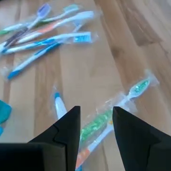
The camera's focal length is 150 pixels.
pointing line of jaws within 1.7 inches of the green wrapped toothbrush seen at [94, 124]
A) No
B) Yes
A) No
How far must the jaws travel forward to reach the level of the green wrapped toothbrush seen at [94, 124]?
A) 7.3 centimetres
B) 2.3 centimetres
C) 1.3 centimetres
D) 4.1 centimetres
A) 7.3 centimetres
